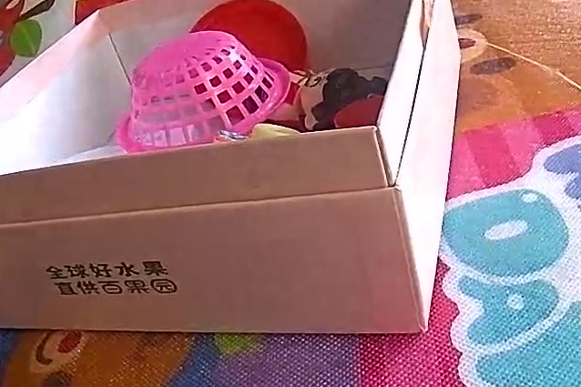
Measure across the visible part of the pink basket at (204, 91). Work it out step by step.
Real span ≈ 7.3 cm
Edge pixels: (130, 99), (290, 73)
Apparent span = sqrt((290 - 130)^2 + (99 - 73)^2) = 162 px
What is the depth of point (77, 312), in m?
0.241
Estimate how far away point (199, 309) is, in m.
0.218
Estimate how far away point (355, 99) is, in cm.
27.6
